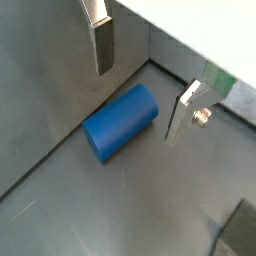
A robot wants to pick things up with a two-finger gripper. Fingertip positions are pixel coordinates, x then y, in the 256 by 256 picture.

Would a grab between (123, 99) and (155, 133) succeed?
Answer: Yes

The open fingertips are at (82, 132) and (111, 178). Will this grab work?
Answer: No

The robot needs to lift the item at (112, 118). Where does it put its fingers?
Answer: [[97, 110], [136, 160]]

